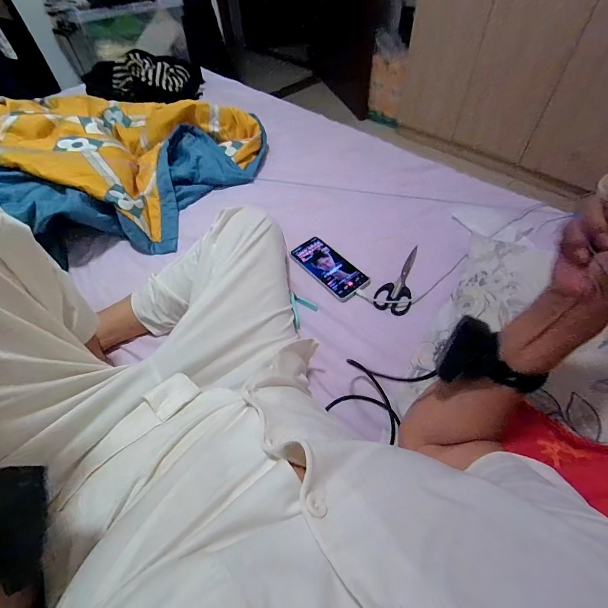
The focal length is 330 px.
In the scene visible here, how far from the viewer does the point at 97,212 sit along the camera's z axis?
0.675 metres

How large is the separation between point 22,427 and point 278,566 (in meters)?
0.237

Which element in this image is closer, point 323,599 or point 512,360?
point 323,599

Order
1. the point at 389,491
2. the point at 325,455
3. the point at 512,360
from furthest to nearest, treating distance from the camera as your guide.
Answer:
the point at 512,360, the point at 325,455, the point at 389,491

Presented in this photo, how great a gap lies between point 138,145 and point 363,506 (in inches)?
38.22

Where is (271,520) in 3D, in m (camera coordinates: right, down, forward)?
(-0.020, 0.134, 0.202)

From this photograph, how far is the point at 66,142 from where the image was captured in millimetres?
727

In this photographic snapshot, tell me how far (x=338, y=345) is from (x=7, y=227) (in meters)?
0.435

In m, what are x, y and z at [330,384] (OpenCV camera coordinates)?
(0.042, 0.128, 0.523)

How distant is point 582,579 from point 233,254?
0.501 meters

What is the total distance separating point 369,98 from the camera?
7.429 ft

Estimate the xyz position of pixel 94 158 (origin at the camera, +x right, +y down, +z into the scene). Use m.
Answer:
(-0.448, -0.311, 0.697)

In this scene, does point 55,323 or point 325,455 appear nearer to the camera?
point 325,455

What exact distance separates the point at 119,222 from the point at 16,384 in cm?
52.0

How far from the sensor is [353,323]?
584 millimetres

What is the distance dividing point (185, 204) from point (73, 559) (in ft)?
2.374

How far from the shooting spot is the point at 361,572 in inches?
6.90

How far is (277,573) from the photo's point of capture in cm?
17.3

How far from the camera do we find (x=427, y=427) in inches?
14.41

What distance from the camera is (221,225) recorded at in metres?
0.569

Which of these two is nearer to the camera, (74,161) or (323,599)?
(323,599)

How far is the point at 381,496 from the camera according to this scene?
0.226 meters

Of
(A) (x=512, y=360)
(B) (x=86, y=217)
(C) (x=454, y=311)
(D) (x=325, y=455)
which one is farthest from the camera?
(B) (x=86, y=217)
